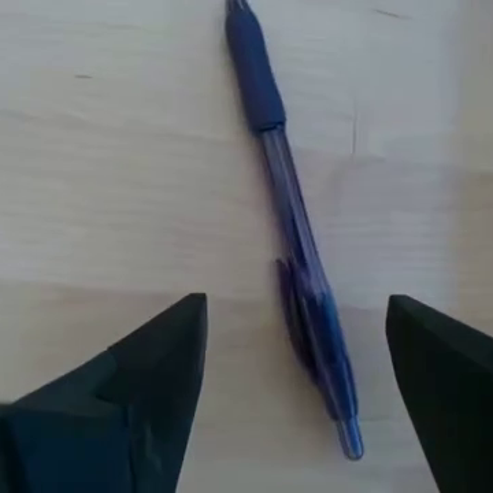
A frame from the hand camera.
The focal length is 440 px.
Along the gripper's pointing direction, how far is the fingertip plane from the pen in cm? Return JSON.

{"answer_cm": 2.2}

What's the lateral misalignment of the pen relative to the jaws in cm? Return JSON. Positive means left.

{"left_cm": -0.3}

